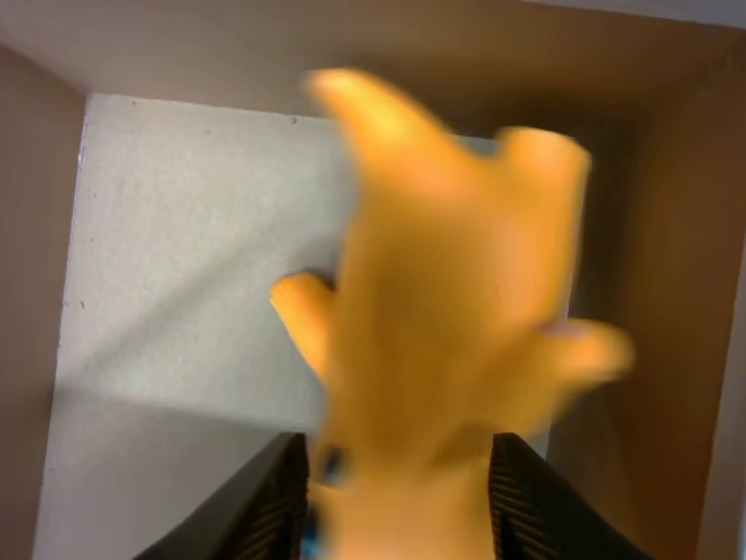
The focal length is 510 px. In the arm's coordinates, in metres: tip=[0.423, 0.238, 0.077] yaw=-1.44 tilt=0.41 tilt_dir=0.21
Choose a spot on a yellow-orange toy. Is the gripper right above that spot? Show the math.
Yellow-orange toy: at (449, 358)
Spot straight below the gripper: (391, 433)
Offset right in the picture: about 0.013 m
Offset up in the picture: about 0.017 m
Picture right, in the arm's axes = (cos(yaw), sin(yaw)) = (cos(-1.44), sin(-1.44)) = (0.130, -0.991)
Picture up, in the arm's axes = (-sin(yaw), cos(yaw)) = (0.991, 0.130)
Move = offset right * picture right + offset up * picture up = 0.013 * (0.130, -0.991) + 0.017 * (0.991, 0.130) = (0.019, -0.011) m
New position = tip + move = (0.423, 0.238) + (0.019, -0.011) = (0.442, 0.227) m
Distance to move = sqrt(0.019^2 + (-0.011)^2) = 0.022 m
Lined up (within 0.02 m)? 0.022 >= 0.02, so no
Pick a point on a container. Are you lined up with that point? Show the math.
Container: at (125, 173)
Spot straight below the gripper: (391, 433)
Offset right in the picture: about -0.101 m
Offset up in the picture: about 0.072 m
Picture right, in the arm's axes = (cos(yaw), sin(yaw)) = (cos(-1.44), sin(-1.44)) = (0.130, -0.991)
Picture up, in the arm's axes = (-sin(yaw), cos(yaw)) = (0.991, 0.130)
Move = offset right * picture right + offset up * picture up = -0.101 * (0.130, -0.991) + 0.072 * (0.991, 0.130) = (0.058, 0.109) m
New position = tip + move = (0.423, 0.238) + (0.058, 0.109) = (0.481, 0.347) m
Distance to move = sqrt(0.058^2 + 0.109^2) = 0.123 m
Lined up (within 0.02 m)? 0.123 >= 0.02, so no
